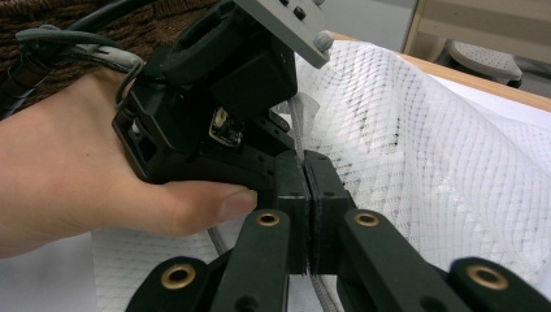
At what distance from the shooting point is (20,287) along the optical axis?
0.17m

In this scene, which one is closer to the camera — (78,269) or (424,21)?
(78,269)

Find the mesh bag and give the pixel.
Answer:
(422, 150)

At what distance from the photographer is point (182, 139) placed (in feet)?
0.28

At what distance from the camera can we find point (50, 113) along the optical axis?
0.332ft

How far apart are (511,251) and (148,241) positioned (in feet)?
0.77

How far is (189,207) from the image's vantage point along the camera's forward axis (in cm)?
9.1

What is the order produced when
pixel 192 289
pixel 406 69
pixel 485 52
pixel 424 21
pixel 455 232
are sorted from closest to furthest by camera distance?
pixel 192 289 < pixel 455 232 < pixel 406 69 < pixel 424 21 < pixel 485 52

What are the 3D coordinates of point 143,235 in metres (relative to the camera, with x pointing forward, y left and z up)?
(0.189, 0.088, -0.054)

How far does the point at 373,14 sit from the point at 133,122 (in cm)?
148.1

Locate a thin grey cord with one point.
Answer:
(296, 120)

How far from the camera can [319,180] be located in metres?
0.11

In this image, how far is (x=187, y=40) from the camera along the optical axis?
93 mm

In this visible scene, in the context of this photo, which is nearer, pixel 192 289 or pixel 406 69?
pixel 192 289

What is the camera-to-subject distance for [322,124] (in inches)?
7.63

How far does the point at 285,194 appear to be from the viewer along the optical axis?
0.320 feet

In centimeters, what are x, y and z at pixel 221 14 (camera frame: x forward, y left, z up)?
(9.0, 1.7, 4.5)

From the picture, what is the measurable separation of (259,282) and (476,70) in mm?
1884

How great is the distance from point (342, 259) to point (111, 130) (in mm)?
91
